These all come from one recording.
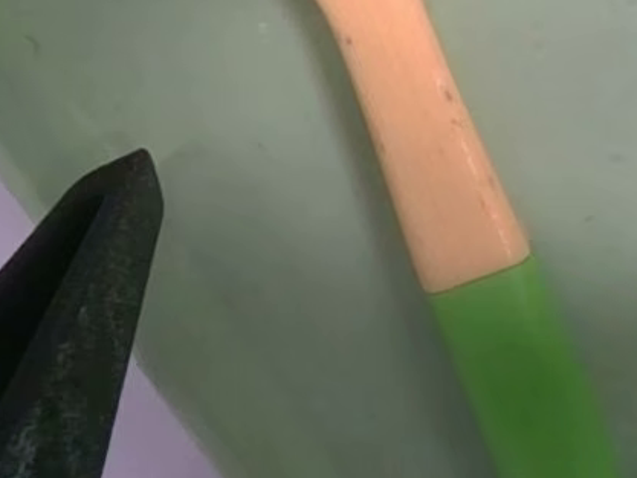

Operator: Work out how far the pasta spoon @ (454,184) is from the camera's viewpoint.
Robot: roughly 12.5 cm
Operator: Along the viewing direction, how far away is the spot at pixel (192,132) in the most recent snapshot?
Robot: roughly 13.6 cm
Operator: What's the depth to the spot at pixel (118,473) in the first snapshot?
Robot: roughly 14.8 cm
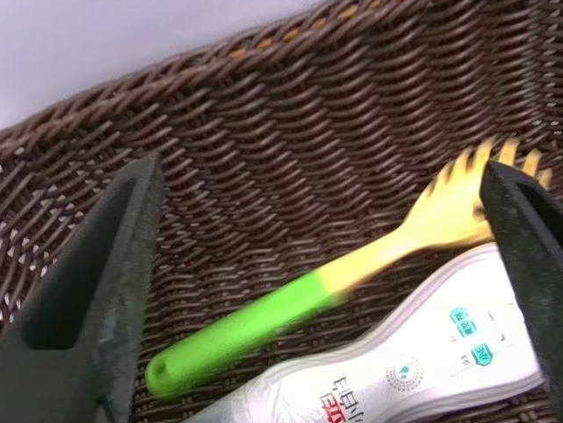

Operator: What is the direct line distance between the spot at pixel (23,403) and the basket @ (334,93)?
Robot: roughly 17.1 cm
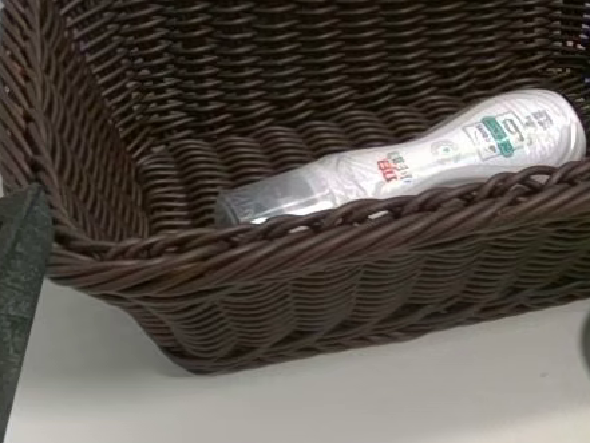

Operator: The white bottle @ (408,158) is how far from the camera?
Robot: roughly 33.5 cm
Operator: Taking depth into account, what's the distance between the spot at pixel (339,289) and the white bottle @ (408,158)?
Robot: roughly 7.4 cm
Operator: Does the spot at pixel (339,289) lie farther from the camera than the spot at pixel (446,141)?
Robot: no
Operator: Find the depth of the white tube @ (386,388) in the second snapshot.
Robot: roughly 18.0 cm
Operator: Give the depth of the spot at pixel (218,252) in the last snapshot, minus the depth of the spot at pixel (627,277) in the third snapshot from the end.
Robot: 11.0 cm
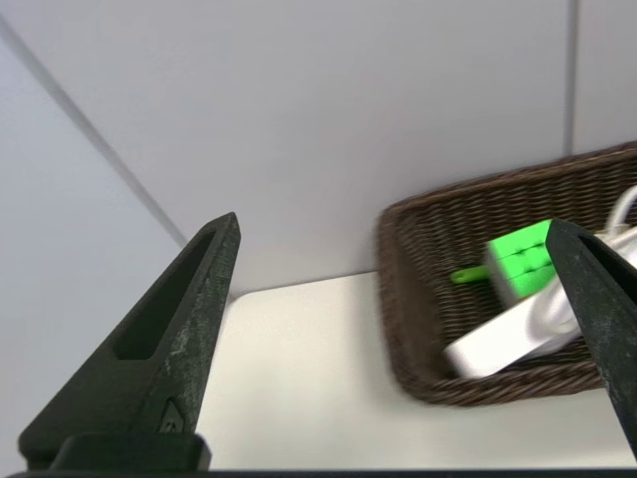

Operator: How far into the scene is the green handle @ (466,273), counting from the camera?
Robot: roughly 41.7 cm
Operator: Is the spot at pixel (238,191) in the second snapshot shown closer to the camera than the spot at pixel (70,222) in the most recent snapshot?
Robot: yes
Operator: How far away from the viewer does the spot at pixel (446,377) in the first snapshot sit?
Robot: roughly 13.9 cm
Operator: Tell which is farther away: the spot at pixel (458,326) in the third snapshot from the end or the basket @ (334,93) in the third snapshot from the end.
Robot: the basket @ (334,93) in the third snapshot from the end
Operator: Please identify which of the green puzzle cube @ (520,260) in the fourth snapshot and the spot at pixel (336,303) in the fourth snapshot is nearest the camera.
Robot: the green puzzle cube @ (520,260) in the fourth snapshot
